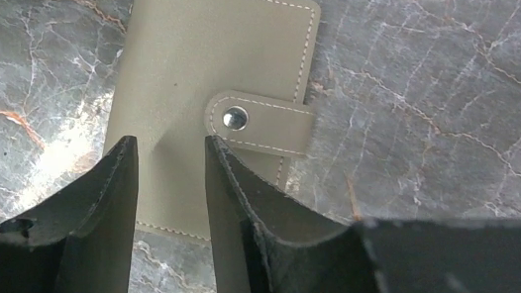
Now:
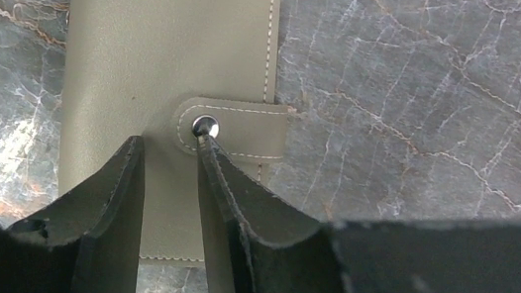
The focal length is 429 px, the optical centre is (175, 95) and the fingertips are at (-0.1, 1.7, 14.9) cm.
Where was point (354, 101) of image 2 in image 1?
[378, 81]
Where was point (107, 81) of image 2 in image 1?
[155, 68]
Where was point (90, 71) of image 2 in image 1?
[142, 58]
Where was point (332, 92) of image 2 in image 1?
[357, 72]
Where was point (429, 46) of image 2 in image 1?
[454, 32]
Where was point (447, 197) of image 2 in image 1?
[468, 177]
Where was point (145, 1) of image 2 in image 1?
[198, 2]
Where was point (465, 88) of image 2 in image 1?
[489, 73]
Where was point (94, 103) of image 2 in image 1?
[142, 85]
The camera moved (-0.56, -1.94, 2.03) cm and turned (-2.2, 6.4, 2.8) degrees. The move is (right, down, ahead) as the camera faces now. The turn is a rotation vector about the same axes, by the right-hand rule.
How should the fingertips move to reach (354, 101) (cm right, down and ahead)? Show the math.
In image 1: (378, 81)
Lens distortion: small
Without the rotation = (378, 81) rotated by (2.2, -6.4, -2.8) degrees = (321, 57)
Parallax in y = 57 - 101 = -44 px
Pixels from centre = 57 - 95 = -38 px
Depth = (focal length * move down - pixels from centre * move ahead) / parallax = (429 * (-1.94) - (-38) * 2.03) / (-44) = (-832.26 - (-77.14)) / (-44) = -755.12 / (-44) = 17.2 cm
Right of the camera = (x - centre x) * depth / focal length = (354 - 175) * 17.2 / 429 = 7.2 cm
Down from the camera = (y - centre y) * depth / focal length = (101 - 95) * 17.2 / 429 = 0.2 cm
From the fingertips = (right, down, depth) - fingertips = (7.2, 0.2, 17.2) - (-0.1, 1.7, 14.9) = (7.3, -1.5, 2.3) cm
Would the fingertips close on that exact spot? no
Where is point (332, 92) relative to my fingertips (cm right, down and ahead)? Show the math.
In image 1: (357, 72)
Lens distortion: small
Without the rotation = (357, 72) rotated by (2.2, -6.4, -2.8) degrees = (302, 49)
Parallax in y = 49 - 92 = -43 px
Pixels from centre = 49 - 95 = -46 px
Depth = (focal length * move down - pixels from centre * move ahead) / parallax = (429 * (-1.94) - (-46) * 2.03) / (-43) = (-832.26 - (-93.38)) / (-43) = -738.88 / (-43) = 17.2 cm
Right of the camera = (x - centre x) * depth / focal length = (332 - 175) * 17.2 / 429 = 6.3 cm
Down from the camera = (y - centre y) * depth / focal length = (92 - 95) * 17.2 / 429 = -0.1 cm
From the fingertips = (right, down, depth) - fingertips = (6.3, -0.1, 17.2) - (-0.1, 1.7, 14.9) = (6.4, -1.8, 2.3) cm
Would the fingertips close on that exact spot? no
